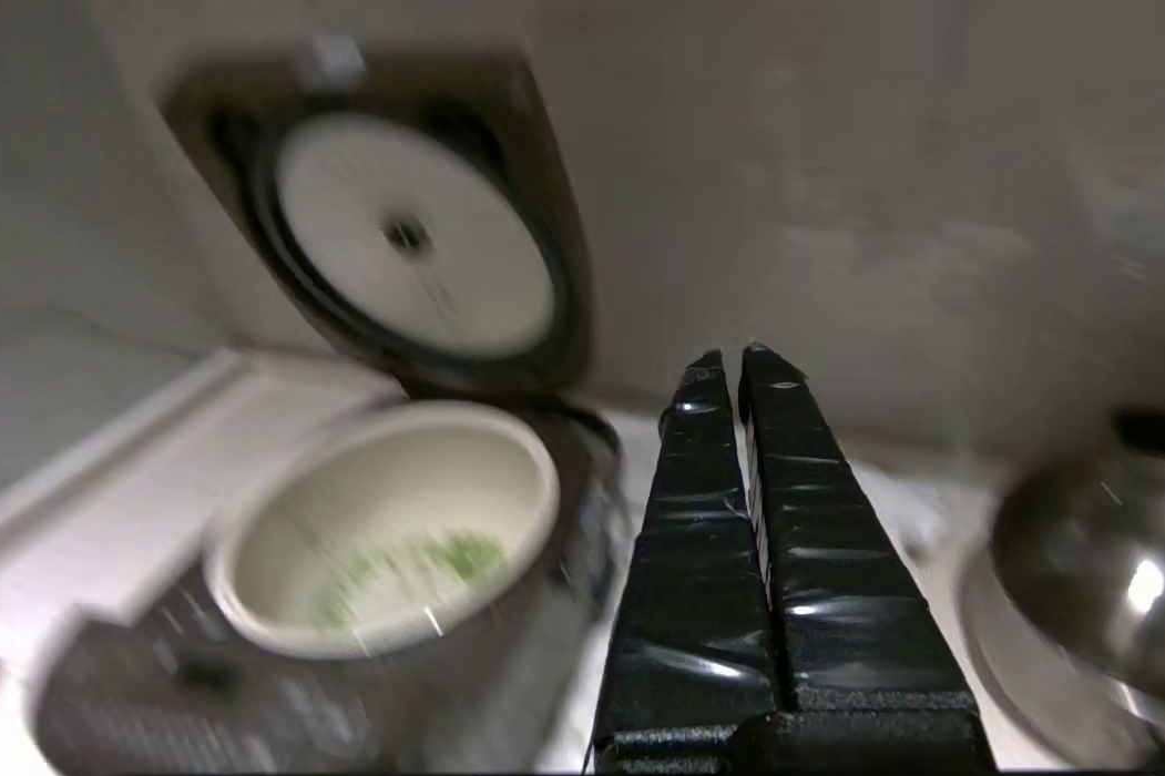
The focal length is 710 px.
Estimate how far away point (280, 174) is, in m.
0.463
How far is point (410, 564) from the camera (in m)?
0.600
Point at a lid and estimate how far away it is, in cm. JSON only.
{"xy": [416, 264], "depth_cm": 49.7}
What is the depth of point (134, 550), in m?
0.709
